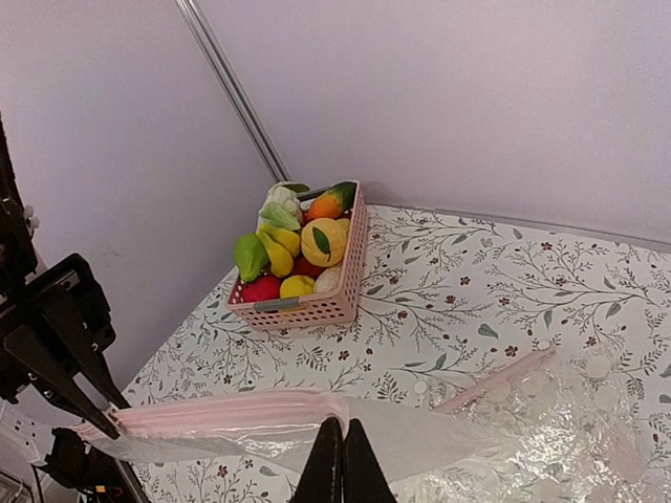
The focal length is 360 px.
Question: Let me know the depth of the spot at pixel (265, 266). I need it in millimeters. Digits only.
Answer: 595

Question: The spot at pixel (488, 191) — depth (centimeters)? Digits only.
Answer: 58.0

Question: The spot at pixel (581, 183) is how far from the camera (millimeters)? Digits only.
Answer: 452

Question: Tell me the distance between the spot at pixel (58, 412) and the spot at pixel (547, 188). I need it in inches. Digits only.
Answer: 41.4

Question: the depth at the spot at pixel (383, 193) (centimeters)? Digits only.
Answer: 75.1

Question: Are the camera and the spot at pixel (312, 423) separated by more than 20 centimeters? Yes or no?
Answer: No.

